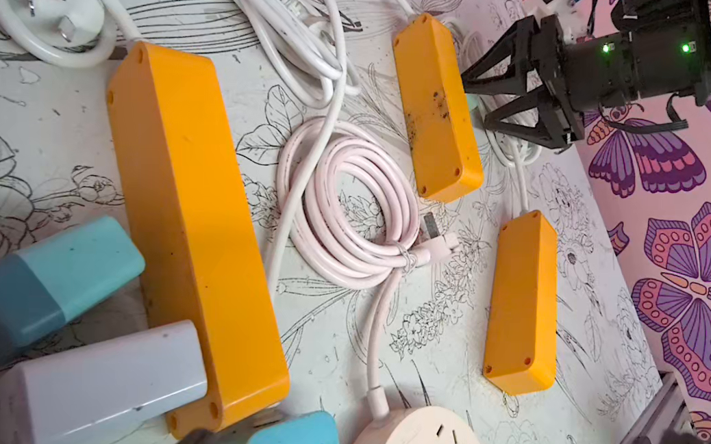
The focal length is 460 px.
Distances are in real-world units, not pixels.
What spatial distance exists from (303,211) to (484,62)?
22.3 cm

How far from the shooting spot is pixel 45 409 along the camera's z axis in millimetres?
160

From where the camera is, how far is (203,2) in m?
0.30

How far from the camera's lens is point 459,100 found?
388 millimetres

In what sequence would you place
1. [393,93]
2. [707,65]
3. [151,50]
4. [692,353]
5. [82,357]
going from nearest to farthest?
[82,357] < [151,50] < [707,65] < [393,93] < [692,353]

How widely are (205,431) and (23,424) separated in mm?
84

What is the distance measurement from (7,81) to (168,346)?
0.13 metres

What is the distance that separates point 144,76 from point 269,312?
0.360 feet

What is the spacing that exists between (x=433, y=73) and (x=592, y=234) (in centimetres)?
36.9

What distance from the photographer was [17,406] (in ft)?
0.54

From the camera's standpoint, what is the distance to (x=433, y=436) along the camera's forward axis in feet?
0.90

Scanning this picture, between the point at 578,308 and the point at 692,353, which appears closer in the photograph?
the point at 578,308

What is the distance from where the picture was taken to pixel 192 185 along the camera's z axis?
0.683 feet

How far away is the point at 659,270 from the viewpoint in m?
0.64

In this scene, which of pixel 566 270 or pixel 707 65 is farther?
pixel 566 270

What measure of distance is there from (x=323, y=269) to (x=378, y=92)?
0.17 m

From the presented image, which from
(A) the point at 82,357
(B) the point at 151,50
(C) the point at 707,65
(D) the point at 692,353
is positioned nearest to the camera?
(A) the point at 82,357

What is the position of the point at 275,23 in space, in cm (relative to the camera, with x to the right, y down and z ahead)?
(-4.7, -11.7, 29.8)

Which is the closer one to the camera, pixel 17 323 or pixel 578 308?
pixel 17 323

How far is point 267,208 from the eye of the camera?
0.947 feet

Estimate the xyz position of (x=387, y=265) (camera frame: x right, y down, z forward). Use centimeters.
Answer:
(2.3, 2.6, 31.1)

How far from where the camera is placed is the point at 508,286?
15.46 inches

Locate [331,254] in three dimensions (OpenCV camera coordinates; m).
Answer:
(-0.013, 0.018, 0.302)
